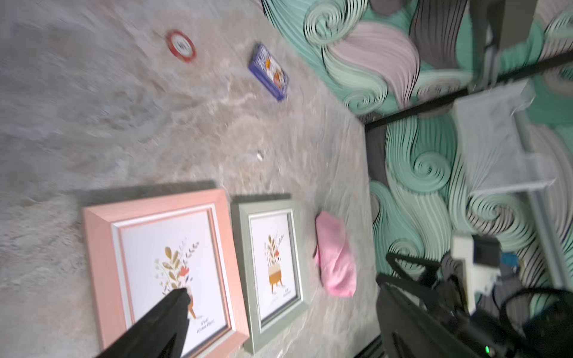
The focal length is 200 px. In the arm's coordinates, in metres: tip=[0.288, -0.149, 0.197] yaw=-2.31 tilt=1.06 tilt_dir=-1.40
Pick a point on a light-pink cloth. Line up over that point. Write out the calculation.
Light-pink cloth: at (333, 257)
Where the gripper would land: (156, 266)
Offset right in the picture: about 0.336 m
Offset up in the picture: about -0.006 m (measured parallel to the ground, though from here the point appears above the landing spot)
Picture right, in the arm's axes = (cos(yaw), sin(yaw)) = (cos(-2.31), sin(-2.31)) = (-0.674, -0.739)
Picture up, in the arm's axes = (-sin(yaw), cos(yaw)) = (0.739, -0.674)
Move = offset right * picture right + offset up * picture up = 0.336 * (-0.674, -0.739) + (-0.006) * (0.739, -0.674) = (-0.231, -0.244) m
New position = tip + move = (0.288, -0.149) + (-0.231, -0.244) = (0.057, -0.393) m
Distance to move = sqrt((-0.231)^2 + (-0.244)^2) = 0.336 m
Lined up before the move (within 0.02 m)? 0.336 >= 0.02, so no
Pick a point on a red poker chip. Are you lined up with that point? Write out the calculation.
Red poker chip: at (182, 47)
Where the gripper would land: (156, 266)
Offset right in the picture: about -0.012 m (measured parallel to the ground, though from here the point appears right of the landing spot)
Offset up in the picture: about 0.270 m
Picture right, in the arm's axes = (cos(yaw), sin(yaw)) = (cos(-2.31), sin(-2.31)) = (-0.674, -0.739)
Picture up, in the arm's axes = (-sin(yaw), cos(yaw)) = (0.739, -0.674)
Move = offset right * picture right + offset up * picture up = -0.012 * (-0.674, -0.739) + 0.270 * (0.739, -0.674) = (0.208, -0.173) m
New position = tip + move = (0.288, -0.149) + (0.208, -0.173) = (0.496, -0.322) m
Distance to move = sqrt(0.208^2 + (-0.173)^2) = 0.271 m
Lined up (within 0.02 m)? 0.271 >= 0.02, so no
